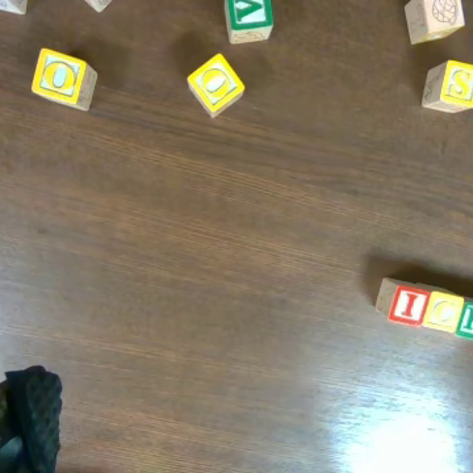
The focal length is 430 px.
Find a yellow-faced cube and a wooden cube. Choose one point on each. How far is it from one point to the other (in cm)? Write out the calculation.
Yellow-faced cube: pixel (214, 84), depth ≈ 30.2 cm
Wooden cube: pixel (250, 21), depth ≈ 30.0 cm
Gap in the image plane ≈ 5.1 cm
Depth gap = 30.2 − 30.0 = 0.2 cm
Distance = √(gap in the image plane² + depth gap²) = √(5.1² + 0.2²) = 5.1 cm
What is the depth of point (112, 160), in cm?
32.8
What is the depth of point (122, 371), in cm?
35.1
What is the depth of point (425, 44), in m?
0.349
